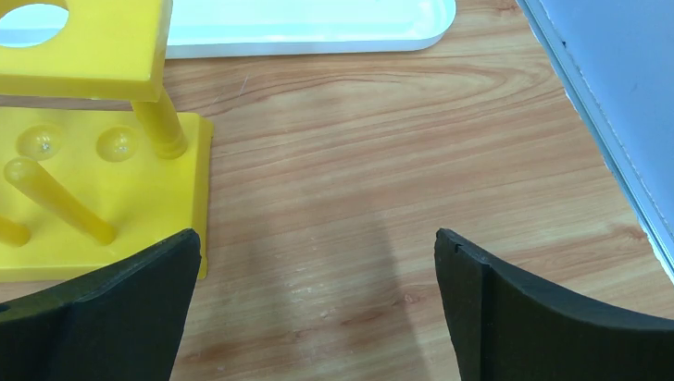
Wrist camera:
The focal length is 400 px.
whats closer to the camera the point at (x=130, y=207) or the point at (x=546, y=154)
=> The point at (x=130, y=207) is in front.
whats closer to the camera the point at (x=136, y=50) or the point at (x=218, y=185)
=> The point at (x=136, y=50) is in front.
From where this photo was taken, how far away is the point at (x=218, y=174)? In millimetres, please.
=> I'd say 194 millimeters.
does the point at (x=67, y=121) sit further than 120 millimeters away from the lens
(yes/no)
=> yes
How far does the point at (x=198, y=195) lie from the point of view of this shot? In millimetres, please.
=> The depth is 177 millimeters.
